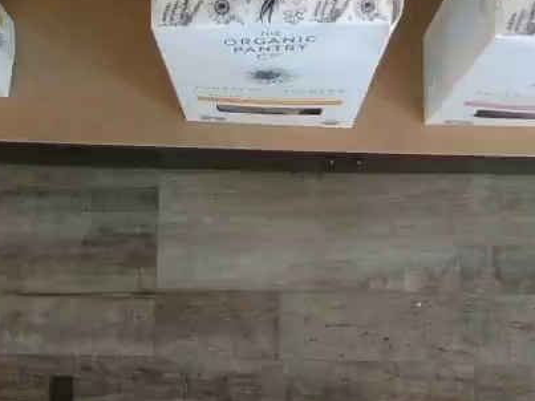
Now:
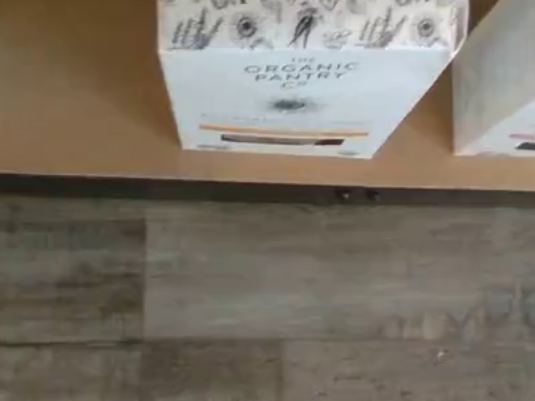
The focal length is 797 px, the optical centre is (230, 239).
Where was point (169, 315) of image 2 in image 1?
[178, 269]
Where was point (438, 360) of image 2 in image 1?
[417, 310]
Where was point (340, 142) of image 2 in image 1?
[319, 112]
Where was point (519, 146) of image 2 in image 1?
[476, 114]
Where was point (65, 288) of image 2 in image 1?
[89, 246]
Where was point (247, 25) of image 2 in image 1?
[222, 5]
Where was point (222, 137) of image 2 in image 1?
[217, 108]
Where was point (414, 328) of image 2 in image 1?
[396, 282]
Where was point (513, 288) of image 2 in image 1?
[485, 247]
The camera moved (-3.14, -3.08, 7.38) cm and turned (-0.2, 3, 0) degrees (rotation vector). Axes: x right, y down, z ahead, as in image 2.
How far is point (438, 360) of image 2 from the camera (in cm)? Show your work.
Same point in image 1: (417, 310)
Lens distortion: small
Without the rotation = (417, 310) rotated by (0.2, -3, 0) degrees = (373, 306)
Disparity in x = 373 - 438 = -65 px
Pixels from centre = 373 - 230 = 143 px
Depth = (focal length * move right - pixels from centre * move ahead) / disparity = (797 * (-3.14) - 143 * 7.38) / (-65) = (-2502.58 - 1055.34) / (-65) = -3557.92 / (-65) = 54.7 cm
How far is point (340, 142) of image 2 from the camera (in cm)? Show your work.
Same point in image 1: (319, 112)
Lens distortion: small
Without the rotation = (319, 112) rotated by (0.2, -3, 0) degrees = (277, 110)
Disparity in x = 277 - 340 = -63 px
Pixels from centre = 277 - 230 = 47 px
Depth = (focal length * move right - pixels from centre * move ahead) / disparity = (797 * (-3.14) - 47 * 7.38) / (-63) = (-2502.58 - 346.86) / (-63) = -2849.44 / (-63) = 45.2 cm
